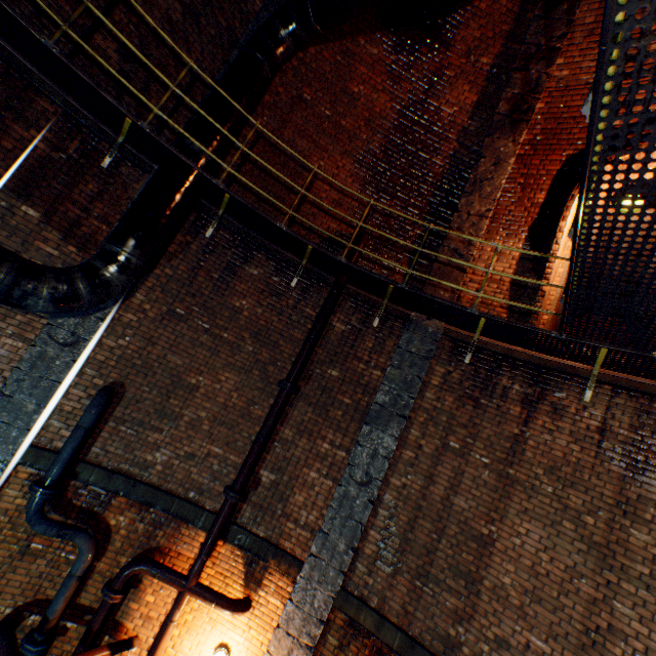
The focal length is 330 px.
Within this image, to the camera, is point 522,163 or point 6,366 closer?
point 6,366

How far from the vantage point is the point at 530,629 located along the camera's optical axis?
4.47 meters

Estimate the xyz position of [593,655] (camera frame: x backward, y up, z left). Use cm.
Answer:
(-409, -409, -332)

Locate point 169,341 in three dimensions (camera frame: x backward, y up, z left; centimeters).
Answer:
(-596, -25, 288)

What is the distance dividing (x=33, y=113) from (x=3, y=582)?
7.00 meters

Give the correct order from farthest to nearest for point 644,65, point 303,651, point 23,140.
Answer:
point 644,65 → point 303,651 → point 23,140

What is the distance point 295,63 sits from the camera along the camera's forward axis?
20.8ft

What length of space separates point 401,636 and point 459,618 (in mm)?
913

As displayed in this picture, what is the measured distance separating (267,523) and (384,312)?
4.50m

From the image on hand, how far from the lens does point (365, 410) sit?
6.24 m

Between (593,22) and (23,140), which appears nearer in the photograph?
(23,140)

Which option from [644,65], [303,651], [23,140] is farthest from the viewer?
[644,65]

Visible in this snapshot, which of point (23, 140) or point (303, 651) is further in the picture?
point (303, 651)

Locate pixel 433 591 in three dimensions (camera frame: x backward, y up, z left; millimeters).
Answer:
(-5078, -4086, -1627)

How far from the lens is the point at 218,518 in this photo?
5.46 m

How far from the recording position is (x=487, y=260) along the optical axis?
21.6ft

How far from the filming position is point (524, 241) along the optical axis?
6.40 metres

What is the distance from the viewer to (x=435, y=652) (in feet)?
15.8

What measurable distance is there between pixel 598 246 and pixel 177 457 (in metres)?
6.65

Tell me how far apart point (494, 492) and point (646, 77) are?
733 centimetres

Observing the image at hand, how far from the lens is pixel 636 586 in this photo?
4.14 metres

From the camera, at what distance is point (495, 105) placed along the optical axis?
6.43 meters

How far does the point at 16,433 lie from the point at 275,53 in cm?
736
